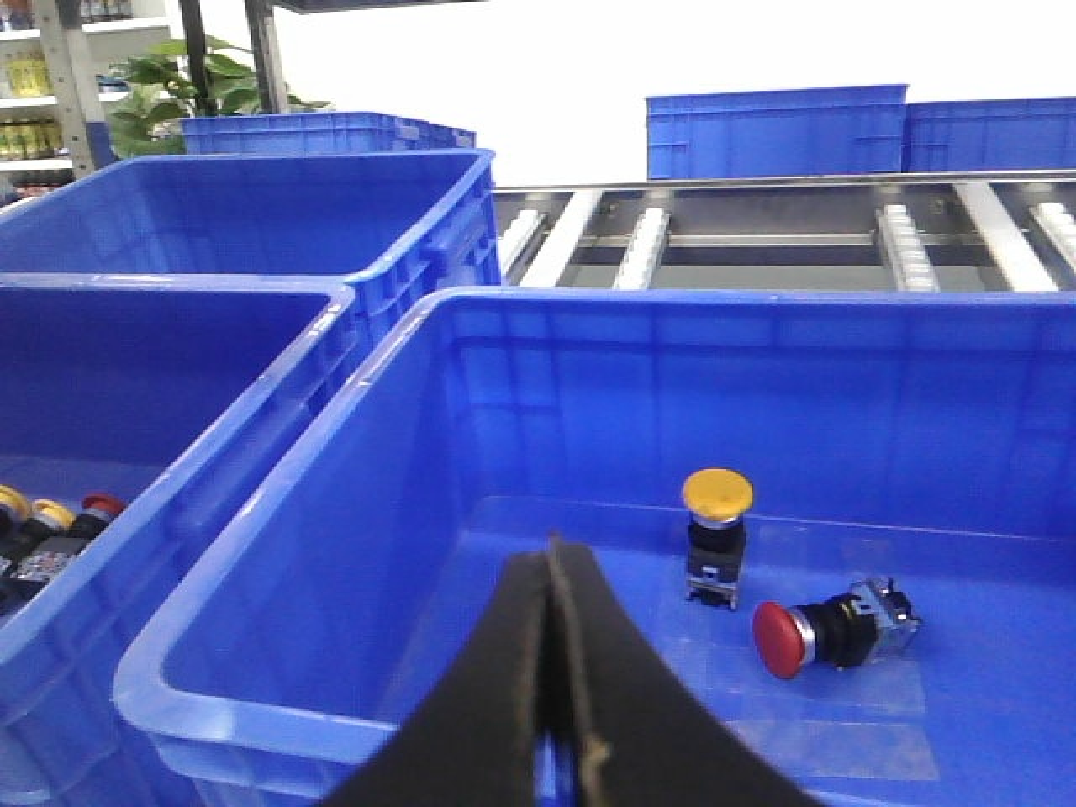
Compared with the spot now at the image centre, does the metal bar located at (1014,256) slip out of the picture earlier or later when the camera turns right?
later

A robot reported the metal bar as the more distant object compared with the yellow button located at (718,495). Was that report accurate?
yes

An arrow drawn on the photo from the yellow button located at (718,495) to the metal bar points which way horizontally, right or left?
right

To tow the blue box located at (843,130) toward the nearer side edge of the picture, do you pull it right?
yes

